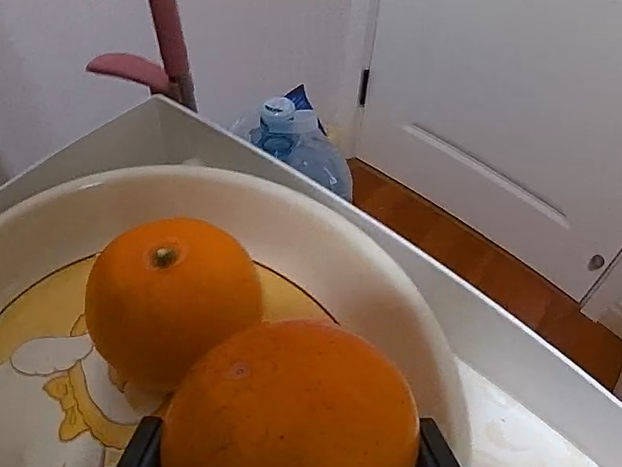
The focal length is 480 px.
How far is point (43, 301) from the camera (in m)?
0.175
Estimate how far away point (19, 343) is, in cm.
16.6
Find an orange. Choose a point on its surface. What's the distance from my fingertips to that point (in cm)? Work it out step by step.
Where the fingertips would meet: pixel (287, 439), depth: about 12.9 cm
Orange: pixel (289, 438), depth: about 8.9 cm
Ahead = object depth - fingertip depth = 8.9 - 12.9 = -4.0 cm
Right of the fingertips: about 0.0 cm
Down from the fingertips: about -1.2 cm
Distance = sqrt(ahead^2 + right^2 + down^2) = sqrt((-4.0)^2 + 0.0^2 + (-1.2)^2) = 4.2 cm
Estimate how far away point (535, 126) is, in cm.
88.4
